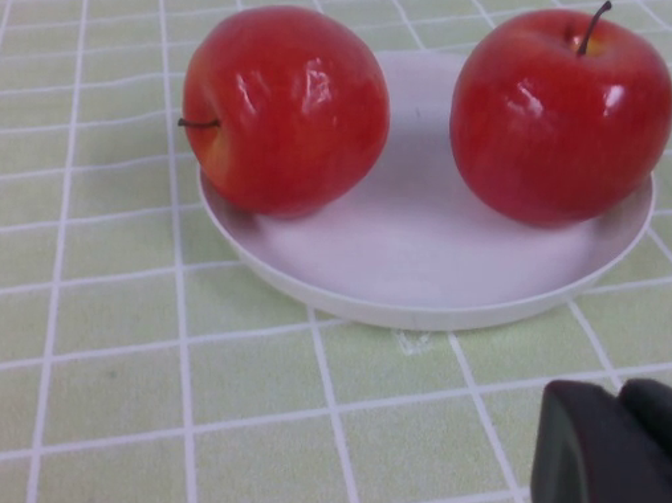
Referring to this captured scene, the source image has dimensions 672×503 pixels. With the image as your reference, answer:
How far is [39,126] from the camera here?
0.395 metres

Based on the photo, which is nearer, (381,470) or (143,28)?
(381,470)

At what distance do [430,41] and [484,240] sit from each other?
176 mm

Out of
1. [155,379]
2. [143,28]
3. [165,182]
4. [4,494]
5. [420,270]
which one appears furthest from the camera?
[143,28]

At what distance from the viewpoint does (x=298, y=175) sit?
0.294 metres

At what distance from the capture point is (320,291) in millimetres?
280

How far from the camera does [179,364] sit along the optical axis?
0.279 m

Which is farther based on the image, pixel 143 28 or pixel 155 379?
pixel 143 28

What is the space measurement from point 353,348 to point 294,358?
21 millimetres

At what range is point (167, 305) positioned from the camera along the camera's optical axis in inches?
11.86

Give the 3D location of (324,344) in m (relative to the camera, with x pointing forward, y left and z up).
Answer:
(0.287, 0.004, -0.034)

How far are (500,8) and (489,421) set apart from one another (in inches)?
12.08

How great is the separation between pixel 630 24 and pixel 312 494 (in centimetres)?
35.5

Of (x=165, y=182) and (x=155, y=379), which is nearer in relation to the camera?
(x=155, y=379)

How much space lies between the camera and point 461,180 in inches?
14.03

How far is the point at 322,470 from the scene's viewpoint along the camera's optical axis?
0.248m

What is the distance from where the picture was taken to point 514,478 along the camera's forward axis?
246 millimetres

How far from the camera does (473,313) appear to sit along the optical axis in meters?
0.278

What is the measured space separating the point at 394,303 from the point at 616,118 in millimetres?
100

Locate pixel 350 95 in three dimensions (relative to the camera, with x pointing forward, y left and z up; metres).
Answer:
(0.292, -0.005, 0.056)

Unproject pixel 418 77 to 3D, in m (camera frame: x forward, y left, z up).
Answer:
(0.408, -0.041, 0.088)

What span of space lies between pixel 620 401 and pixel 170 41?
40.5cm

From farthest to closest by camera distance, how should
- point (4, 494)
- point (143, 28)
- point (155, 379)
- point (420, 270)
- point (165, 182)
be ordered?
1. point (143, 28)
2. point (165, 182)
3. point (420, 270)
4. point (155, 379)
5. point (4, 494)
